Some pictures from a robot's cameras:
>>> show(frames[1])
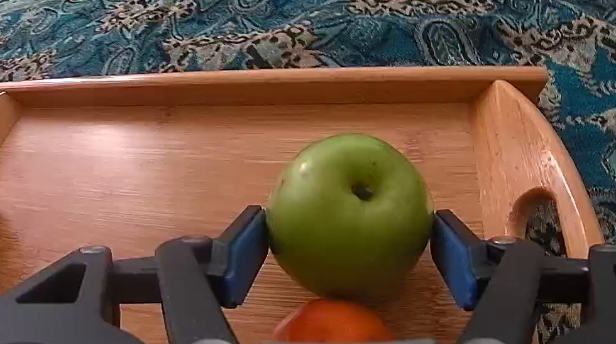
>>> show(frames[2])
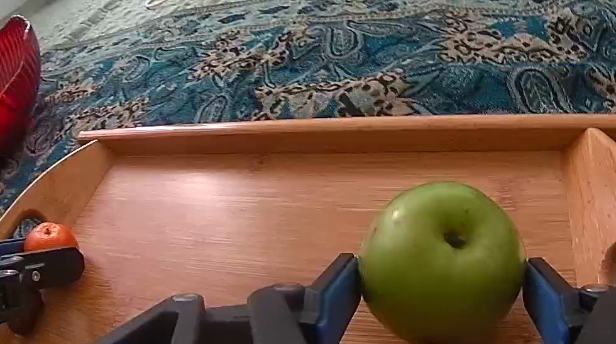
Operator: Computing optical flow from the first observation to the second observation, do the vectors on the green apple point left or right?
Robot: right
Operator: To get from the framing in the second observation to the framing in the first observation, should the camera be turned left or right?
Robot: right
